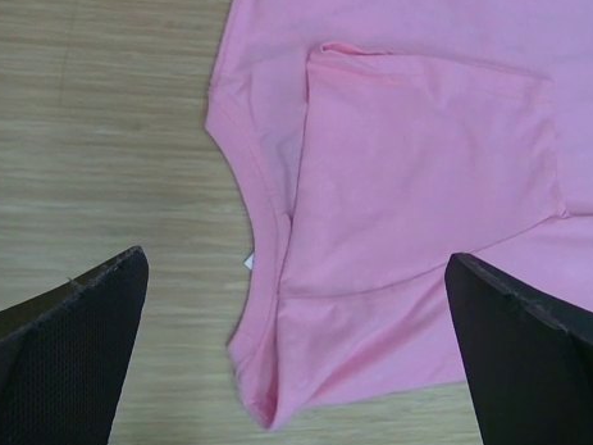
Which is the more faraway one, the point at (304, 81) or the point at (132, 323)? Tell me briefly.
The point at (304, 81) is the farther one.
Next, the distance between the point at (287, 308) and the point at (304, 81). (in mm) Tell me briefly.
153 mm or so.
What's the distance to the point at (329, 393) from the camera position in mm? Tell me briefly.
344 mm.
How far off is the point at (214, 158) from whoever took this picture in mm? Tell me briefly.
Estimated at 333 mm.
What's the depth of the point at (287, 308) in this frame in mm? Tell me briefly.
339 mm or so.
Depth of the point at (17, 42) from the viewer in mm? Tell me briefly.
Roughly 315 mm.
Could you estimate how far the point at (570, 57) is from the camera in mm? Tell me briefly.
About 361 mm.
